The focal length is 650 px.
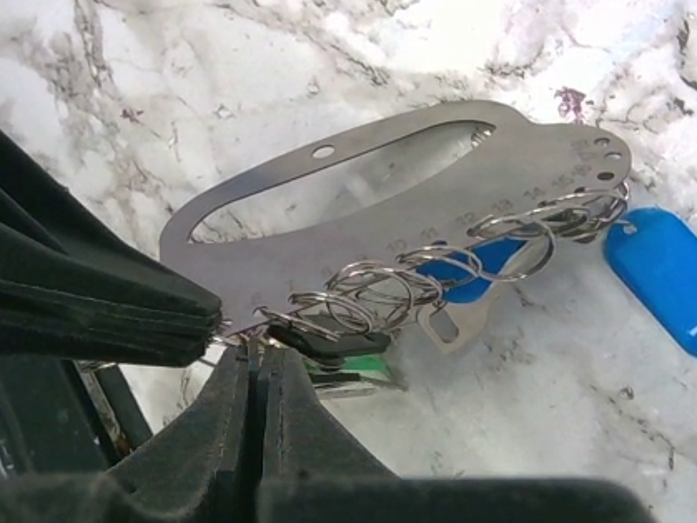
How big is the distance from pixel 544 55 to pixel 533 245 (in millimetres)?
77

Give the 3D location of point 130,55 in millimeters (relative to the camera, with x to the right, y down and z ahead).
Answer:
(-107, -101, 314)

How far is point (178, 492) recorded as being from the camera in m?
0.07

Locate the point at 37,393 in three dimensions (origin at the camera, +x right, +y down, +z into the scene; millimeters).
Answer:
(-157, 67, 315)

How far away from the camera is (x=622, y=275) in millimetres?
198

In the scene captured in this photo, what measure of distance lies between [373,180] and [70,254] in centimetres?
13.4

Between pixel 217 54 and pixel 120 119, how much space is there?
0.204 feet

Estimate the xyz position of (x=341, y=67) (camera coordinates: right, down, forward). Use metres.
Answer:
(-0.003, -0.075, 0.256)

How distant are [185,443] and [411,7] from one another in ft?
0.67

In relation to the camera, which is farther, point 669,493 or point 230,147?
point 230,147

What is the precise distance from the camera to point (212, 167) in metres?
0.28

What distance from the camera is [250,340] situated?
15.6 centimetres

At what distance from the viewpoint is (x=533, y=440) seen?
0.20 m

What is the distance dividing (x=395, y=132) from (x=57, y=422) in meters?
0.21

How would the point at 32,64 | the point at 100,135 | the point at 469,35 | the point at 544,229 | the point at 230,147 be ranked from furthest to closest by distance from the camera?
the point at 32,64 > the point at 100,135 > the point at 230,147 > the point at 469,35 > the point at 544,229

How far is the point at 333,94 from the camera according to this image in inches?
10.08

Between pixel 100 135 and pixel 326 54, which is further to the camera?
pixel 100 135

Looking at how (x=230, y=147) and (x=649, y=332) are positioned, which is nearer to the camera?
(x=649, y=332)

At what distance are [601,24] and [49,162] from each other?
267 millimetres

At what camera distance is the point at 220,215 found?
0.27m

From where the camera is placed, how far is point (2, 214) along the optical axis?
129 millimetres

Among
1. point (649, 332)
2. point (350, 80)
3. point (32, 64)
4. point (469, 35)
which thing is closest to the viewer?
point (649, 332)

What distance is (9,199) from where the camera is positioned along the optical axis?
13.1 centimetres
